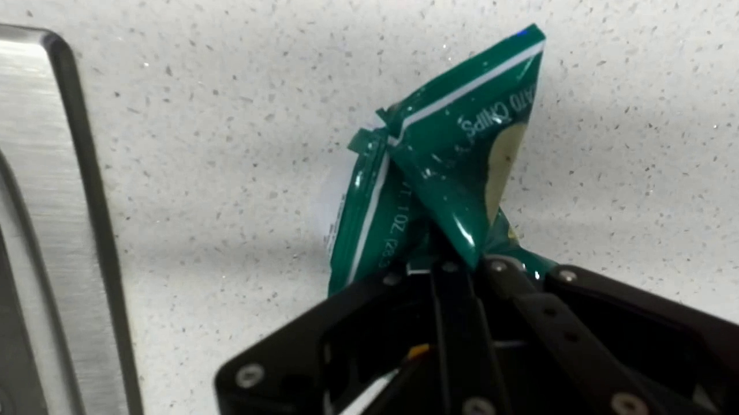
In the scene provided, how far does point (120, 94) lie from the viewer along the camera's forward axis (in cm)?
17.8

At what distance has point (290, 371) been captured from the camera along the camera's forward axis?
0.086 metres

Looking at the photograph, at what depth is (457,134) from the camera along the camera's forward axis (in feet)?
0.395

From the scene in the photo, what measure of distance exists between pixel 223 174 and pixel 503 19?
145mm

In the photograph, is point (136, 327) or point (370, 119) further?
point (136, 327)

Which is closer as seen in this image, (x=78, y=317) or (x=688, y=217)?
(x=78, y=317)

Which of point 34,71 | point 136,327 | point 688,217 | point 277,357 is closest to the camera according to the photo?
point 277,357

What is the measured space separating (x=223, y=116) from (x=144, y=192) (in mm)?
52

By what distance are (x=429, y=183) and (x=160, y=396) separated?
8.32 inches

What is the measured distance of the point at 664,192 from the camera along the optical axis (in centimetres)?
23.1

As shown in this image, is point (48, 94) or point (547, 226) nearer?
point (48, 94)

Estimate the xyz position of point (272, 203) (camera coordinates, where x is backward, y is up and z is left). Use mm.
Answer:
(-204, 0, 49)

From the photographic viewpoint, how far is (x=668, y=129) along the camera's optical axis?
217 mm

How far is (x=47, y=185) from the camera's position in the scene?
0.603ft

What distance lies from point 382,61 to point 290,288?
12.3cm

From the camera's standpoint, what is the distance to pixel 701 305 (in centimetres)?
26.5

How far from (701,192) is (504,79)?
189 millimetres

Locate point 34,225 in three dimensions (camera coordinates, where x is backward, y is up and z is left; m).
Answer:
(-0.190, -0.010, 0.153)

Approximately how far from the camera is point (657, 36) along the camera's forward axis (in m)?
0.198

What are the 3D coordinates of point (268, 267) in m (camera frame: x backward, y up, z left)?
(-0.216, -0.033, 0.054)

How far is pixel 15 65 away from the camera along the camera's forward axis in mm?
165

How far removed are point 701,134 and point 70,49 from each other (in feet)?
0.980

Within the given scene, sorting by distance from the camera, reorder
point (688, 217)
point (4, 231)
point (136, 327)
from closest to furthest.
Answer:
point (4, 231) < point (136, 327) < point (688, 217)
